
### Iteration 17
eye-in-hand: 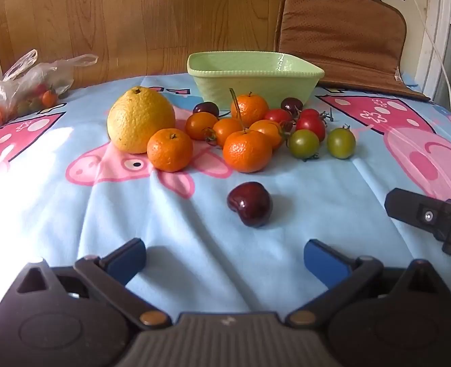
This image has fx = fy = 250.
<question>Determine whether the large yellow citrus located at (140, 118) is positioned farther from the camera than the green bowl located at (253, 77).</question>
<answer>nope</answer>

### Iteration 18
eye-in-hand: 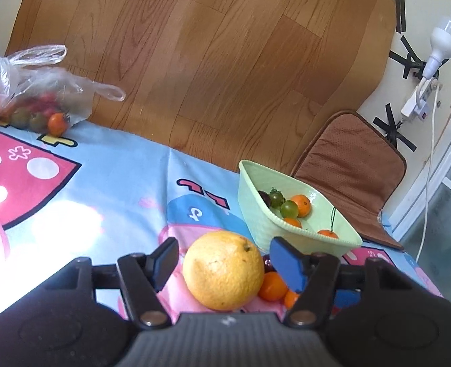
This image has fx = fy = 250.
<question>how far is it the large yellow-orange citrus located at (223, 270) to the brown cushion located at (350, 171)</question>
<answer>20.6 inches</answer>

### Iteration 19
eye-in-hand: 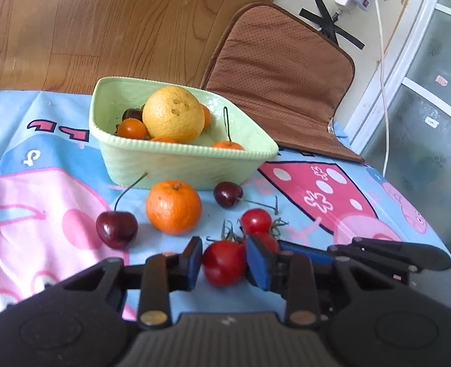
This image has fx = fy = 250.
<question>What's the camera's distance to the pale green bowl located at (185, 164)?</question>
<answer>7.6 inches</answer>
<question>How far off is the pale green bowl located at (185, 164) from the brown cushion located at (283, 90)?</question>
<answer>15.8 inches</answer>
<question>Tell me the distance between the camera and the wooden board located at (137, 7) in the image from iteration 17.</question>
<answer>16.1 inches</answer>
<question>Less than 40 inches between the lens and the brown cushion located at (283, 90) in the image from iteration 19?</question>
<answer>yep</answer>

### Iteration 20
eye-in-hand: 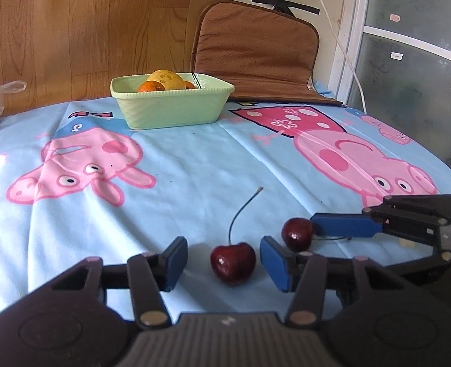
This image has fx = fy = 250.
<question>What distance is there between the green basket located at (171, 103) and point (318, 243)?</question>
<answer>9.4 inches</answer>
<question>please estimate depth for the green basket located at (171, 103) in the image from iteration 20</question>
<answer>12.0 inches</answer>
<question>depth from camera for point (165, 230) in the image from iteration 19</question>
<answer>6.7 inches</answer>
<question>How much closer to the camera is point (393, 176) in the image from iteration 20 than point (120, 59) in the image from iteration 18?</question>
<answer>3.8 inches</answer>
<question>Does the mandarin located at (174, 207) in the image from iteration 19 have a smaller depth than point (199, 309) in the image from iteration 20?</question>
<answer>nope</answer>
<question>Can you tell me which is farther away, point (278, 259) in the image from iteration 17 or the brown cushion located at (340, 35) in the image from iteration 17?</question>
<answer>the brown cushion located at (340, 35) in the image from iteration 17</answer>
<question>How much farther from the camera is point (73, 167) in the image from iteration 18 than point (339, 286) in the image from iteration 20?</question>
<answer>6.5 inches</answer>
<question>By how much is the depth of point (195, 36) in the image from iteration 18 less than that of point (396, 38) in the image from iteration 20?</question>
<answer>4.5 inches</answer>
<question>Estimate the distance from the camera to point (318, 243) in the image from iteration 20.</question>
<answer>7.4 inches</answer>
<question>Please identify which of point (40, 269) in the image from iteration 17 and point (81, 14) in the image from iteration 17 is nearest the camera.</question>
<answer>point (40, 269) in the image from iteration 17</answer>
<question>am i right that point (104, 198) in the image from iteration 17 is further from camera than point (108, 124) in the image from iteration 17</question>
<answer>nope</answer>
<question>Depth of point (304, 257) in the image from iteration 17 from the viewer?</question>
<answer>5.6 inches</answer>
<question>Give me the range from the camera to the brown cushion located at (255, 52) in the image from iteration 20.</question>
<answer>23.0 inches</answer>
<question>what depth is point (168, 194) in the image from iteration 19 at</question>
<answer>6.7 inches</answer>
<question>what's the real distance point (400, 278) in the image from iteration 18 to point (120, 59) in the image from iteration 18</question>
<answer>19.2 inches</answer>
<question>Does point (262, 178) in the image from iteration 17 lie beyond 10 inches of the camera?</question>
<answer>nope</answer>
